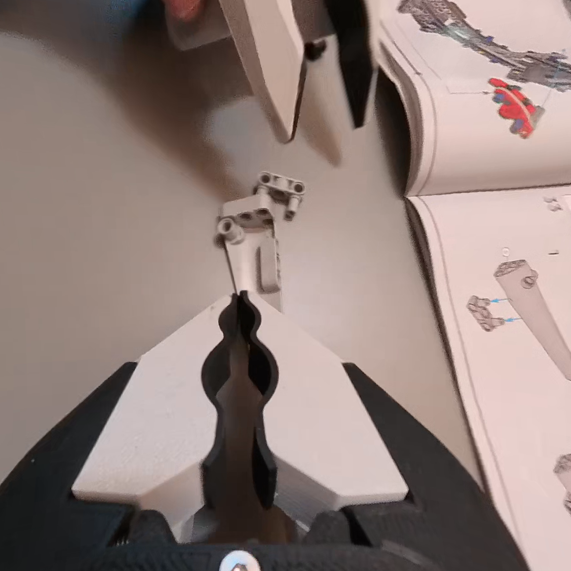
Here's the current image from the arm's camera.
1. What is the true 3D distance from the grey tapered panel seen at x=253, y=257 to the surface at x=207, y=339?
~7 cm
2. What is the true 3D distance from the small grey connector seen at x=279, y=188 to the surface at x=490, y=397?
~13 cm
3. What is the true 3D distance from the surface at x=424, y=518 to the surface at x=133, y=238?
~15 cm
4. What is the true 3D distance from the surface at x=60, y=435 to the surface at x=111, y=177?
~14 cm
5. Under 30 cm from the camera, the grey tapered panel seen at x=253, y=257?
yes
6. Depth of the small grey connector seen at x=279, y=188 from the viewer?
~17 cm
